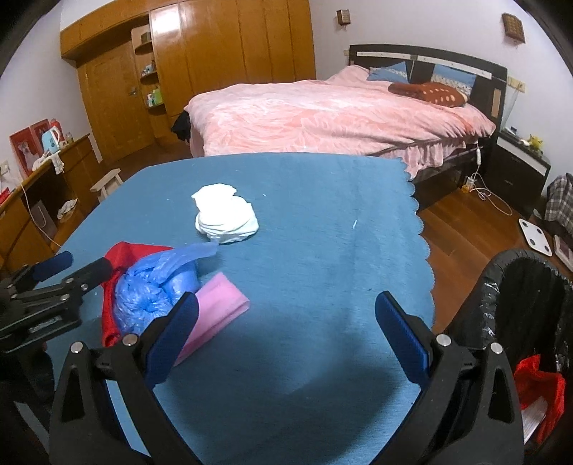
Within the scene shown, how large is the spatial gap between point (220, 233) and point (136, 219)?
0.188 metres

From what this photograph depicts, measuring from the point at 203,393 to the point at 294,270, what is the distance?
126 mm

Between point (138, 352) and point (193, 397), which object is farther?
point (193, 397)

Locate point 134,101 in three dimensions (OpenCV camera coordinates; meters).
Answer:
(-2.263, -1.961, 2.184)

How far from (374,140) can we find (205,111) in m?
0.583

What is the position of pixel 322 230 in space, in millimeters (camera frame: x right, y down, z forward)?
(35, -5, 224)

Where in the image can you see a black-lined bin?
[501,287]

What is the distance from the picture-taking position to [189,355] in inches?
5.28

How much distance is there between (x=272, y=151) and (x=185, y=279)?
0.414m

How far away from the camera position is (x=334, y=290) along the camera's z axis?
0.171m

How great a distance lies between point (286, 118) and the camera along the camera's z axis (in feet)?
1.803

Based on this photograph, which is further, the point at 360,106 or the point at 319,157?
the point at 360,106

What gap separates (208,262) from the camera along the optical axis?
207 millimetres

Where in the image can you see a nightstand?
(518, 161)

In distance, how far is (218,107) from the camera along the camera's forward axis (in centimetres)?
61.0

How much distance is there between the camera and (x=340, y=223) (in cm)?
23.0

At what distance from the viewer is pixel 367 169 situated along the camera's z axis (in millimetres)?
316

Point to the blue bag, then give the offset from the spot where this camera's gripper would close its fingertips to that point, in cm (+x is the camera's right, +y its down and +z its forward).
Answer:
(154, 290), offset (-10.5, 0.7, 1.6)

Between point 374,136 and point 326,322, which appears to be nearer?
point 326,322

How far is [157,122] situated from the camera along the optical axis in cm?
236.7

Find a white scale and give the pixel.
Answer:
[533, 231]
